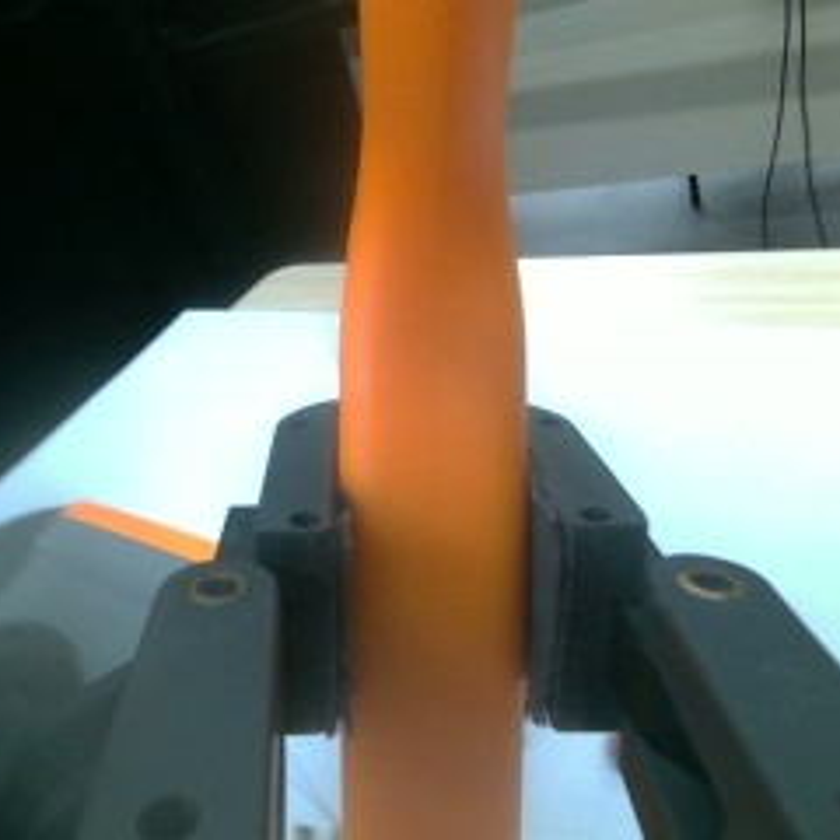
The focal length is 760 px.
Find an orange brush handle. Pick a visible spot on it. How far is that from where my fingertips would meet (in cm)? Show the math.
Where the fingertips would meet: pixel (408, 462), depth ≈ 11.2 cm
Orange brush handle: pixel (435, 341), depth ≈ 8.0 cm
Forward = object depth − fingertip depth = 8.0 − 11.2 = -3.2 cm
Right of the fingertips ≈ 0.0 cm
Down from the fingertips ≈ -1.5 cm
Distance = √(forward² + right² + down²) = √((-3.2)² + 0.0² + (-1.5)²) = 3.5 cm
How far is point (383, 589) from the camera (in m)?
0.083
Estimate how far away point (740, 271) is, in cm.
40.6
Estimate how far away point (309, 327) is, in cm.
48.4
